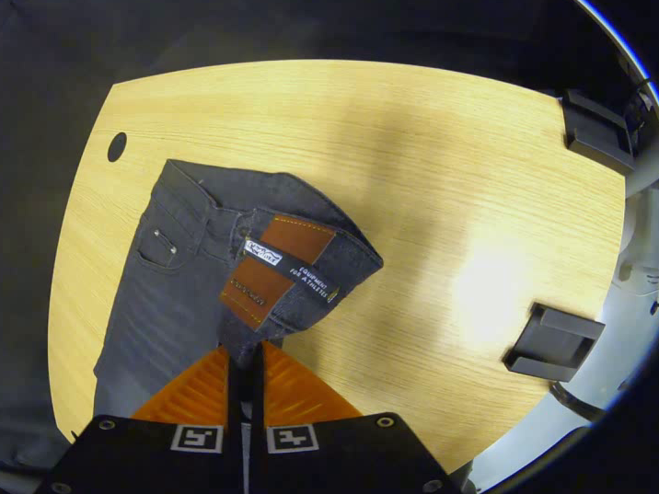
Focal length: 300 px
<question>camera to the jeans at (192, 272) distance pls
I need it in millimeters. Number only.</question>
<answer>260</answer>
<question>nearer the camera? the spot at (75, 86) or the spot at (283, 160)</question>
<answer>spot at (283, 160)</answer>
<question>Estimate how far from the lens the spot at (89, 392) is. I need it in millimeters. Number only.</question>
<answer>323</answer>
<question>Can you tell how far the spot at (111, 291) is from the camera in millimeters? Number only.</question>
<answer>314</answer>
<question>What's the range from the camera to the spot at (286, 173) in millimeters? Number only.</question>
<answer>247</answer>
